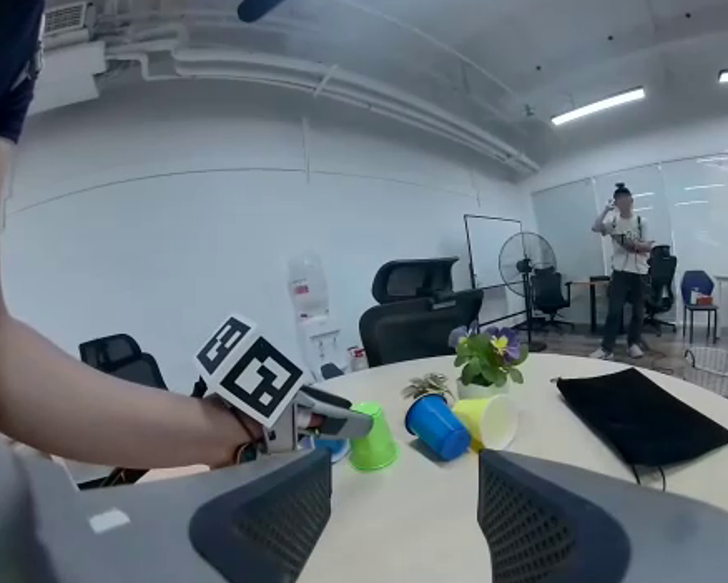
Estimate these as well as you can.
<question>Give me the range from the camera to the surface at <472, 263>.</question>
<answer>About 2762 mm.</answer>
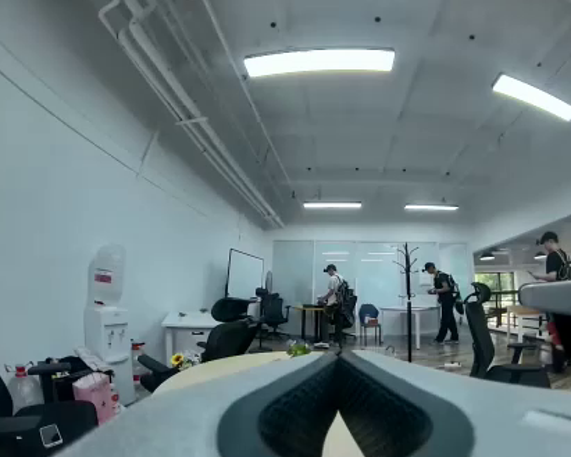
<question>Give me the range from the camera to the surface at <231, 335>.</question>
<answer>About 1083 mm.</answer>
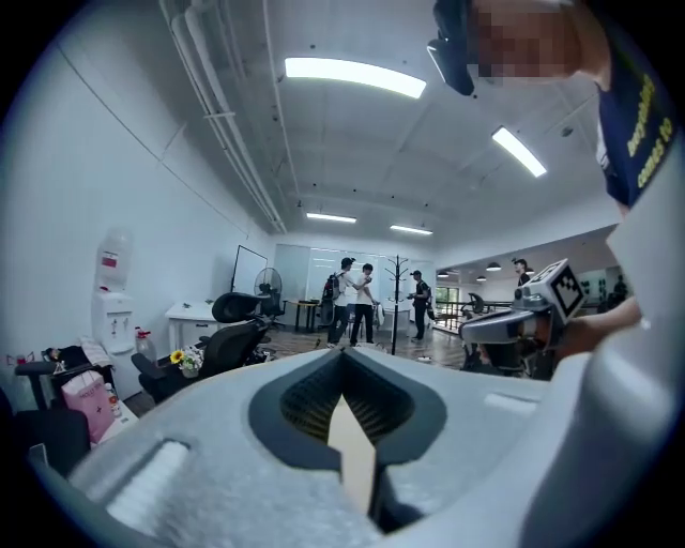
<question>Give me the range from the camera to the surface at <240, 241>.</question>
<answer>About 3043 mm.</answer>
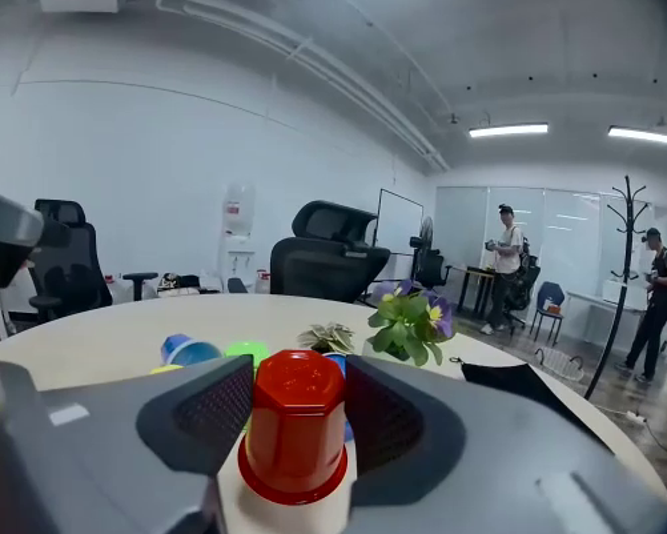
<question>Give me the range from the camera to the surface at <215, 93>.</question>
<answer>About 1319 mm.</answer>
